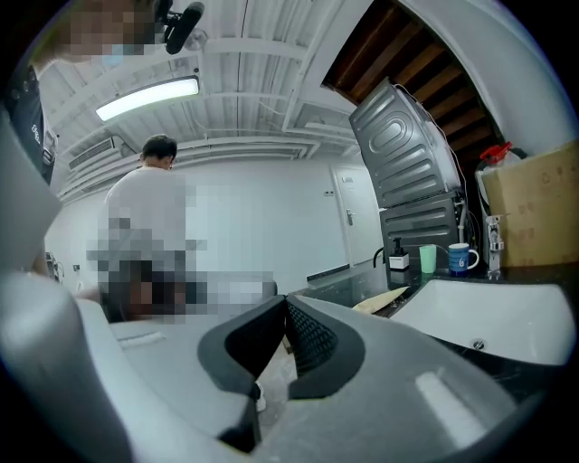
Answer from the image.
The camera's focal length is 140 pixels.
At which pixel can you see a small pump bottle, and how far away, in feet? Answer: (397, 257), 1.6 ft
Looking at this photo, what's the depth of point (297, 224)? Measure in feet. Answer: 7.3 ft
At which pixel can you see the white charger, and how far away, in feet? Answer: I don't see the white charger anywhere in the frame.
